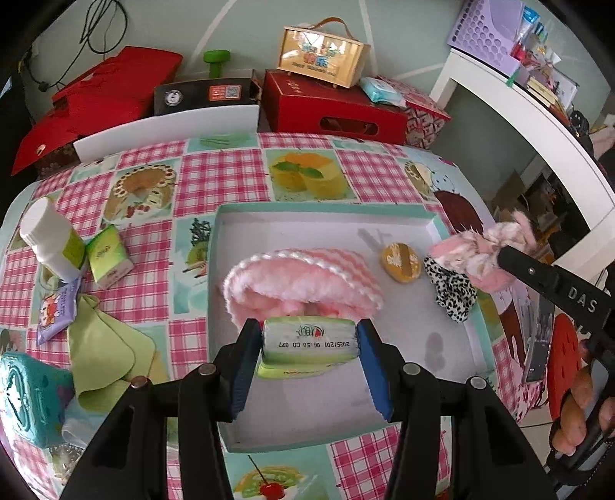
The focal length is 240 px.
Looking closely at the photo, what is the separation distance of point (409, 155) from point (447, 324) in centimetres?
35.0

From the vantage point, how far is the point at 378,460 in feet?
0.521

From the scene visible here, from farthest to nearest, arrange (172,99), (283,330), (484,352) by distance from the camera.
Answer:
(172,99) → (484,352) → (283,330)

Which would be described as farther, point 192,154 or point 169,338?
point 192,154

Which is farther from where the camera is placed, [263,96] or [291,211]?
[263,96]

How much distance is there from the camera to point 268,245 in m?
0.250

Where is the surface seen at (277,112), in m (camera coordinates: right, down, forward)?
(-0.060, -0.311, 0.410)

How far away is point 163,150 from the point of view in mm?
296

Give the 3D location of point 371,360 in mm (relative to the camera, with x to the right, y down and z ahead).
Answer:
(27, 40, 90)

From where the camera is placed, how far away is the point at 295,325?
10.9 cm

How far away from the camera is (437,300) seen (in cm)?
24.5

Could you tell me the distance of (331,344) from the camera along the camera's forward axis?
10.6cm

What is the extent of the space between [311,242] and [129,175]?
293 mm

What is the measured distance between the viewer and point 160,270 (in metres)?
0.214

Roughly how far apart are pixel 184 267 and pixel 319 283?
14.1cm

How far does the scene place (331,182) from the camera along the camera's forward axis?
1.062 ft

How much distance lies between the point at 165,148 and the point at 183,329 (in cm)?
29.5

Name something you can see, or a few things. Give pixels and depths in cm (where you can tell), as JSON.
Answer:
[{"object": "white bottle", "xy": [50, 238]}, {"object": "green cloth", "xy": [108, 350]}, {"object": "green-and-white tissue pack", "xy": [307, 346], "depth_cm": 10.4}, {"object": "teal box", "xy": [31, 396]}, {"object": "folded pink fluffy cloth", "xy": [303, 277], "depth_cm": 18.3}, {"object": "purple packet", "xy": [59, 308]}]
